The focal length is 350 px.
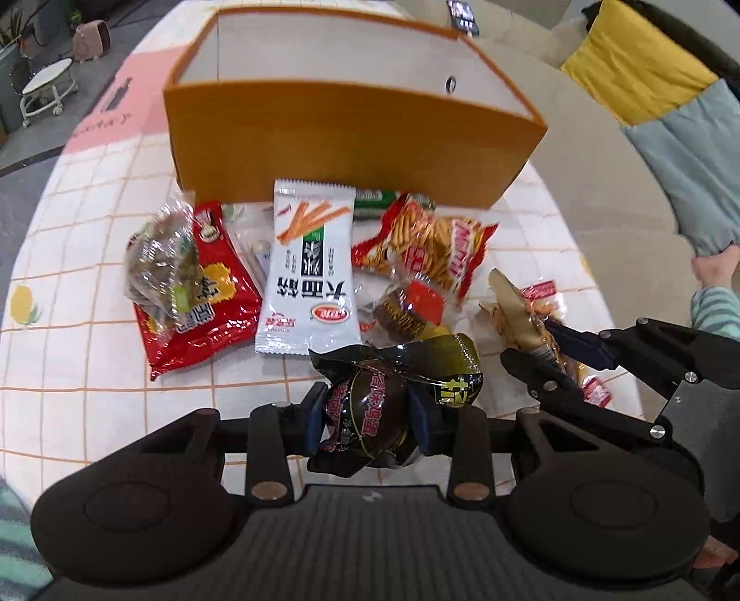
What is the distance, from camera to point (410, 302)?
0.721ft

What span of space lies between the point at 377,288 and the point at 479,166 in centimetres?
13.9

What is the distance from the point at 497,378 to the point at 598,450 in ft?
0.581

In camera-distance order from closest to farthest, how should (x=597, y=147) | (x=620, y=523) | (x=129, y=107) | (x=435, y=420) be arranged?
(x=620, y=523)
(x=435, y=420)
(x=129, y=107)
(x=597, y=147)

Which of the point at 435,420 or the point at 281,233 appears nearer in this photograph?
the point at 435,420

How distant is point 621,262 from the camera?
0.388 meters

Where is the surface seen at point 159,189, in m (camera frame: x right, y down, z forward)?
(-0.189, -0.106, 0.250)

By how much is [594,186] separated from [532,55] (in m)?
0.703

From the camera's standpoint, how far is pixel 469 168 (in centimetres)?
27.1

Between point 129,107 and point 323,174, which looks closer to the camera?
point 323,174

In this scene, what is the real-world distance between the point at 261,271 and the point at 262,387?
83 mm

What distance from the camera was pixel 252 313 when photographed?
0.208 meters

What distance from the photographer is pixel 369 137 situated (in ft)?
0.740

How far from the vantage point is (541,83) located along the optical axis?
620 mm

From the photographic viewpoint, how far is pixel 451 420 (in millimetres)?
104

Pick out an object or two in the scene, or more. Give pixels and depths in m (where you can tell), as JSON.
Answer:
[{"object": "checked tablecloth", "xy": [69, 287]}, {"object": "red pack", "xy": [202, 296], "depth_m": 0.197}, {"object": "white snack pack", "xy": [310, 268], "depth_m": 0.227}, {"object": "open orange box", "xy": [352, 134], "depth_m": 0.219}, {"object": "orange stick-snack bag", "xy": [429, 240], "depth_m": 0.239}]

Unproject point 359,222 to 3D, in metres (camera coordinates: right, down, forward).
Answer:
(-0.011, -0.073, 0.282)

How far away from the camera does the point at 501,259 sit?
307mm
